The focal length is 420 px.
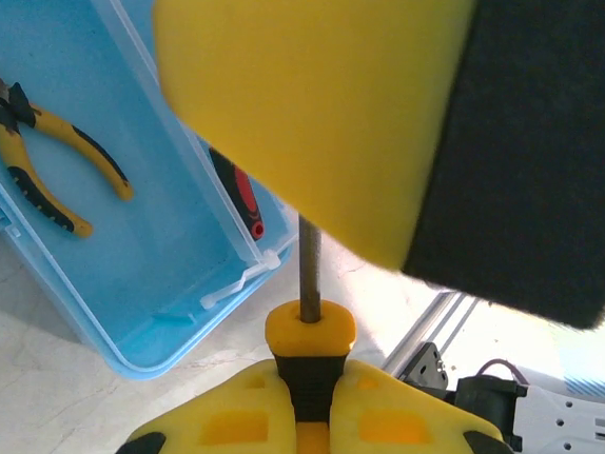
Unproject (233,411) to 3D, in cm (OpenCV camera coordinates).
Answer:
(-1.2, 3.2, 7.0)

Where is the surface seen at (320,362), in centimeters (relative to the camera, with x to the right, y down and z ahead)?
(0.3, 2.5, 7.6)

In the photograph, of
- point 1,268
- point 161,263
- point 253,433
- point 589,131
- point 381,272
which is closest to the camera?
point 589,131

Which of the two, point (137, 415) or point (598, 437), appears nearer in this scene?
point (137, 415)

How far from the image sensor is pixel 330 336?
7.7 cm

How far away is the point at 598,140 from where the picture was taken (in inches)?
1.40

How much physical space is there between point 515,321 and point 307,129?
77.8cm

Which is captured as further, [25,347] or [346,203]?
[25,347]

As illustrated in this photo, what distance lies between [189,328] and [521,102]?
0.841 feet

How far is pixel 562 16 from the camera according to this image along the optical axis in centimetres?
3.1

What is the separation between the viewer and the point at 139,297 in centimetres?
29.9

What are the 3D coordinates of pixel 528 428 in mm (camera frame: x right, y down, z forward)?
(198, 176, 354)

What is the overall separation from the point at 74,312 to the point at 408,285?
41.9cm

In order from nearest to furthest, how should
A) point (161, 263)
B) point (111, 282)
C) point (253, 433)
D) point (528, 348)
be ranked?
point (253, 433) → point (111, 282) → point (161, 263) → point (528, 348)

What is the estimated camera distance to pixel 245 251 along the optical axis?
265 mm

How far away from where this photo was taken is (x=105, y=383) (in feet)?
0.91

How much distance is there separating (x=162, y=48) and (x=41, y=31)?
30.5cm

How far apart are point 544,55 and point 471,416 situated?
0.06 m

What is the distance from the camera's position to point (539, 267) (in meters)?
0.04

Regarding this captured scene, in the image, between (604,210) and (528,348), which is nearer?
(604,210)

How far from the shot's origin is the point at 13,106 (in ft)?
0.83

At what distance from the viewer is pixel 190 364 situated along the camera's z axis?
32.0 centimetres

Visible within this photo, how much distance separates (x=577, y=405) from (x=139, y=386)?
0.36 meters
